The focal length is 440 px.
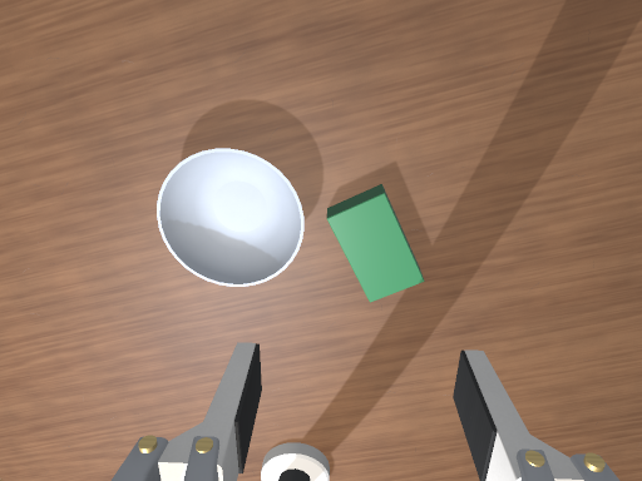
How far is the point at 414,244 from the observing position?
0.452m

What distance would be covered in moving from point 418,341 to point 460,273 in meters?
0.095

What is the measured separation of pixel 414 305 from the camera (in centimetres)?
48.0

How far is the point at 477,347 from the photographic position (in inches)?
19.65

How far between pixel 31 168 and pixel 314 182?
28.1 centimetres

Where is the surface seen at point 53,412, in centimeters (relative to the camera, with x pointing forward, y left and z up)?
(56.9, 34.7, -22.4)

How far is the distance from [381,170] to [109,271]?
312 millimetres

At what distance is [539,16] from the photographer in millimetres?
364

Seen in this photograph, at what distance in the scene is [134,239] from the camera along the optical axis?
1.520 feet

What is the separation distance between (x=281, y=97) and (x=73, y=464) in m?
0.575

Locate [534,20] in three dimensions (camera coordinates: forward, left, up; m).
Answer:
(0.365, -0.178, 0.183)

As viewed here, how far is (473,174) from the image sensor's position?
42.0cm

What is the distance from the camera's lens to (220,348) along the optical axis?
516mm

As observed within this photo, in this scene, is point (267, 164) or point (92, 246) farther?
point (92, 246)

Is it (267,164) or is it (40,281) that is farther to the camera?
(40,281)

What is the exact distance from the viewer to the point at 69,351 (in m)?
0.527
